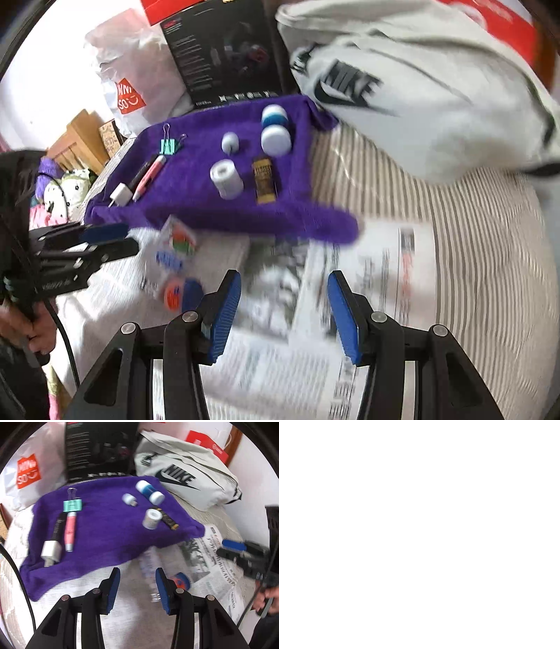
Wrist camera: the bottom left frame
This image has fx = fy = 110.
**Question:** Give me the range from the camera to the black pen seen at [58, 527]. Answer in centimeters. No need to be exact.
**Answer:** 16

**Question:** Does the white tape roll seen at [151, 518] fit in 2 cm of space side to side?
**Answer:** No.

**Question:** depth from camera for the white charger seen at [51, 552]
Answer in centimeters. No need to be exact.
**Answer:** 12

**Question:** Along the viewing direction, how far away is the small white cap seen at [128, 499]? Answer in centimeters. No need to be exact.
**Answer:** 23

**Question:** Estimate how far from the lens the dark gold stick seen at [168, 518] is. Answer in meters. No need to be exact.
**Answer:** 0.23

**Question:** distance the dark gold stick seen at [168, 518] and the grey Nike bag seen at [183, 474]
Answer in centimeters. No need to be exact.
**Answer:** 16

